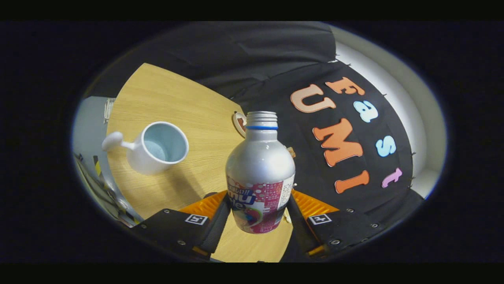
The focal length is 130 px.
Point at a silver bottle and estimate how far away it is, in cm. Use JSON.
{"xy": [260, 166], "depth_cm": 9.9}
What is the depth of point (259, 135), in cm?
10.8
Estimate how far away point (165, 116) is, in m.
0.266
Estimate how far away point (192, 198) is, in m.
0.243
